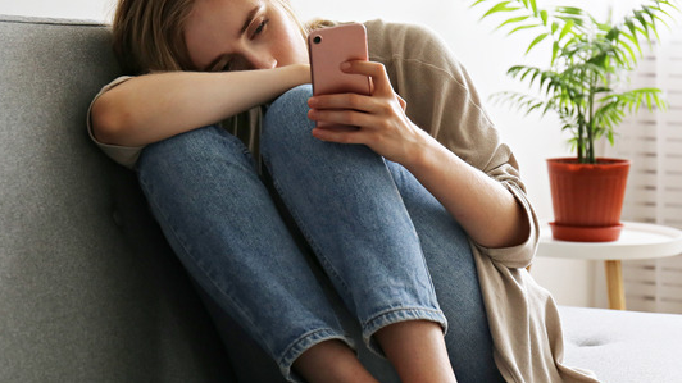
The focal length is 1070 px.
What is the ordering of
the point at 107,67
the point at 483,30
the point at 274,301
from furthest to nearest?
1. the point at 483,30
2. the point at 107,67
3. the point at 274,301

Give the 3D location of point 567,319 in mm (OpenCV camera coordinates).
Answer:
(363, 206, 1713)

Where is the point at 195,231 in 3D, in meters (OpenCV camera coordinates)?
(-0.15, 0.04, 1.12)

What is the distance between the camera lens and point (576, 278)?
3.09m

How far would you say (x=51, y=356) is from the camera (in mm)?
1117

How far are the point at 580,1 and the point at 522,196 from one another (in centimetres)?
181

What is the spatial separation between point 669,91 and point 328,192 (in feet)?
6.80

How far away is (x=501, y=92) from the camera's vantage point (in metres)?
2.51

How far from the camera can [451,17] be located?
249 cm

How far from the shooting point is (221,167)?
1.13 meters

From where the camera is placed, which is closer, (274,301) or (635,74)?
(274,301)

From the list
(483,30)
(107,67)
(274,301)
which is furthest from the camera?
(483,30)

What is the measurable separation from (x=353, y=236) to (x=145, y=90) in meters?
0.29

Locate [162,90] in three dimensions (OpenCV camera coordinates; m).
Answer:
(-0.20, -0.11, 1.18)

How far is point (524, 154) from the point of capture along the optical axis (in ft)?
9.15

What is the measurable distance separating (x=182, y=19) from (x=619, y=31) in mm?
1364

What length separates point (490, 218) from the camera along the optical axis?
3.99ft

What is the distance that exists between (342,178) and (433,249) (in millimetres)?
164

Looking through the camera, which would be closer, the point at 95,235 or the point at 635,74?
the point at 95,235

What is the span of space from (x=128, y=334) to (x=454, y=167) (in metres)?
0.41

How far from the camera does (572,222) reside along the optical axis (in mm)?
2390

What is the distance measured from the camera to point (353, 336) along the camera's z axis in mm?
1200

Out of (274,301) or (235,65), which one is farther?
(235,65)
